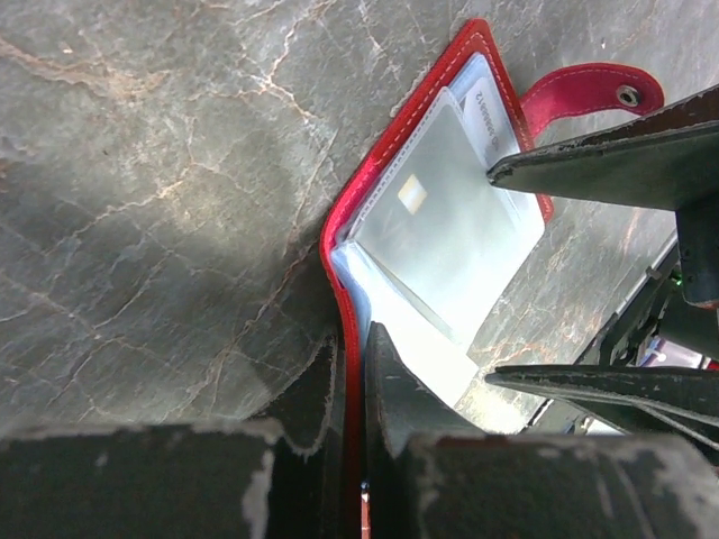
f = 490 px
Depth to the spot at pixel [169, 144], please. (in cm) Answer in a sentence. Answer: The spot at pixel [169, 144] lies at roughly 10.0 centimeters from the camera.
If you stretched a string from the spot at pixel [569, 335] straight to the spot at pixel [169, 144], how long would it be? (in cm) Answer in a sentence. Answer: Measured in 3D, the distance from the spot at pixel [569, 335] to the spot at pixel [169, 144] is 28.8 centimeters.
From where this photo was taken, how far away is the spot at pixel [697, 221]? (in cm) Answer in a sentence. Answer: Along the camera's viewing axis, the spot at pixel [697, 221] is 17.2 centimeters out.
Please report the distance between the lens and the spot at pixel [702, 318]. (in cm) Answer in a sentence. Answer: Along the camera's viewing axis, the spot at pixel [702, 318] is 38.1 centimeters out.
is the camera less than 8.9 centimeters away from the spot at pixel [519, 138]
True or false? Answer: false
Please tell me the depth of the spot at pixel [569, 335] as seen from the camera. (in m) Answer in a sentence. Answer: The range from the camera to the spot at pixel [569, 335] is 0.316 meters.
